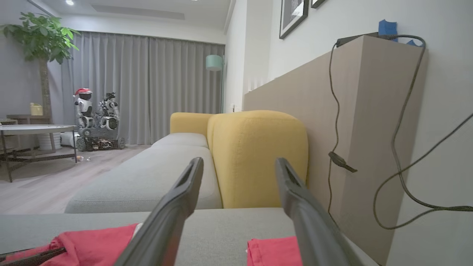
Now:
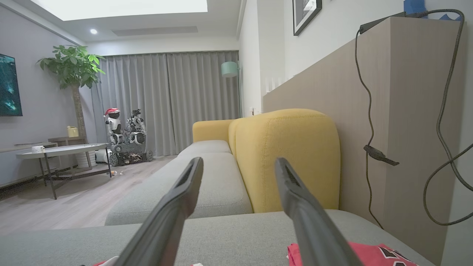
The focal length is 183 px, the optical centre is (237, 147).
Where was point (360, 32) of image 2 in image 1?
[336, 45]
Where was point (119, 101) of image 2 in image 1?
[92, 82]
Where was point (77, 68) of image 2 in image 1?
[47, 40]
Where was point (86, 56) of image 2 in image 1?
[59, 28]
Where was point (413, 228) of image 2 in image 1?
[364, 230]
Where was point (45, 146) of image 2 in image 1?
[2, 123]
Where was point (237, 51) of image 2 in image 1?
[223, 46]
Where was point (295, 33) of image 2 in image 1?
[280, 36]
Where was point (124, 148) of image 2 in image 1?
[93, 132]
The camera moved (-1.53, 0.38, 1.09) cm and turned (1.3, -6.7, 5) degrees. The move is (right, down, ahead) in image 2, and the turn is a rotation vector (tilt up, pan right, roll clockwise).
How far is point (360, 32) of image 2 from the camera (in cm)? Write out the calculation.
Same point in image 1: (336, 45)
Lens distortion: small
With the camera's turn undone = (336, 45) rotated by (-1.3, 6.7, -5) degrees = (354, 34)
Shift in x = 354 − 360 = -6 px, too small to triangulate
Depth by eye ≈ 55.1 cm
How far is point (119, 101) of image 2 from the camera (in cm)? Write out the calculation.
Same point in image 1: (92, 82)
Lens distortion: small
With the camera's turn undone = (92, 82) rotated by (-1.3, 6.7, -5) degrees = (120, 102)
Shift in x = 120 − 119 = 1 px, too small to triangulate
Depth by eye ≈ 359.0 cm
